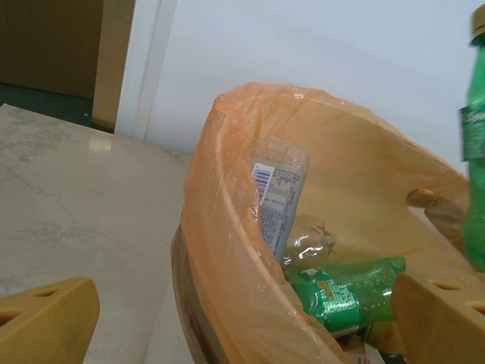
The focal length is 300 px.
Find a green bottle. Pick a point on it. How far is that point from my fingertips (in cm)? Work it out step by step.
Where the fingertips would meet: at (242, 287), depth ≈ 9.4 cm
Green bottle: at (347, 296), depth ≈ 25.0 cm
Forward = object depth - fingertip depth = 25.0 - 9.4 = 15.6 cm
Right of the fingertips ≈ 9.1 cm
Down from the fingertips ≈ 6.5 cm
Total distance = √(forward² + right² + down²) = √(15.6² + 9.1² + 6.5²) = 19.2 cm
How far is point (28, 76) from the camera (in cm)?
181.1
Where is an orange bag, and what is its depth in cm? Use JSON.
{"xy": [366, 170], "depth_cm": 30.0}
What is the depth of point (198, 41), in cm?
52.5
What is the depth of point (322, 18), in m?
0.508
